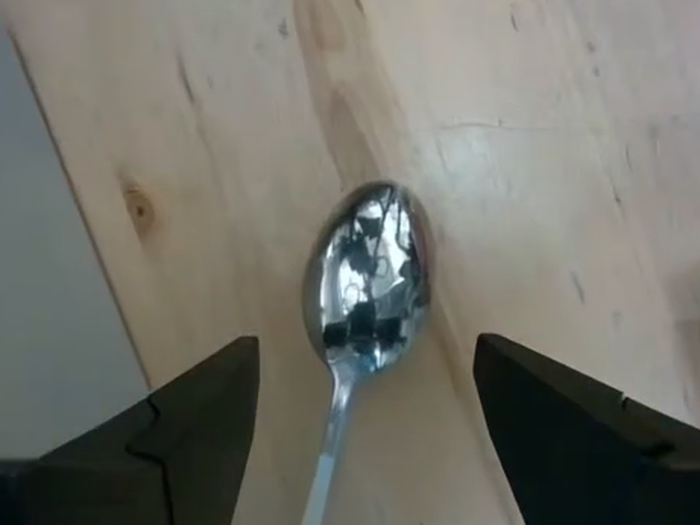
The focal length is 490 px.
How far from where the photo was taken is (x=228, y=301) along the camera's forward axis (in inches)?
5.77

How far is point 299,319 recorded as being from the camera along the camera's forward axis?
0.14 m

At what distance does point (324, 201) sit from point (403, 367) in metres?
0.05

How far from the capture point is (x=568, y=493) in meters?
0.07

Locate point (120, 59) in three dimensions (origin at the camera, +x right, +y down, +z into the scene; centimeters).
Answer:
(-7.0, -6.2, 14.7)

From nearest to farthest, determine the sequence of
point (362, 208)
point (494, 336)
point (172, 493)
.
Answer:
point (172, 493)
point (494, 336)
point (362, 208)

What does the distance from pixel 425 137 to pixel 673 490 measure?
0.11 m

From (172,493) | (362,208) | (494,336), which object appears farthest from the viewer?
(362,208)

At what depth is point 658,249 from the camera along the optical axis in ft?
0.45

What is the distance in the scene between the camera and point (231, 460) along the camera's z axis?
3.30 inches

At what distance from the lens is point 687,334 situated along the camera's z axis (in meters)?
0.14

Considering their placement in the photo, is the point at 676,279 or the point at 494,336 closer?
the point at 494,336

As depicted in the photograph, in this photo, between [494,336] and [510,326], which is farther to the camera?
[510,326]

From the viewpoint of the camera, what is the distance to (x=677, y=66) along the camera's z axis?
0.446ft

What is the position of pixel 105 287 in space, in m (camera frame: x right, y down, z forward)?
(-0.074, 0.008, 0.145)

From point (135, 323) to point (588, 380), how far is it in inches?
4.90

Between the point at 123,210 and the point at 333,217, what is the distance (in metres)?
0.07

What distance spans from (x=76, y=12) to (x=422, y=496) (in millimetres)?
181

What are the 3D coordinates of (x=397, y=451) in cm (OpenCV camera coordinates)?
(1.4, 5.5, 14.4)

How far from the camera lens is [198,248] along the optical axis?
0.482 ft

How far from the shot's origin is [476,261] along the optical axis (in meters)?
0.14

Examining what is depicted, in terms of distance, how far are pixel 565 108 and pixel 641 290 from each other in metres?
0.05

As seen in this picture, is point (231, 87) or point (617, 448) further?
point (231, 87)
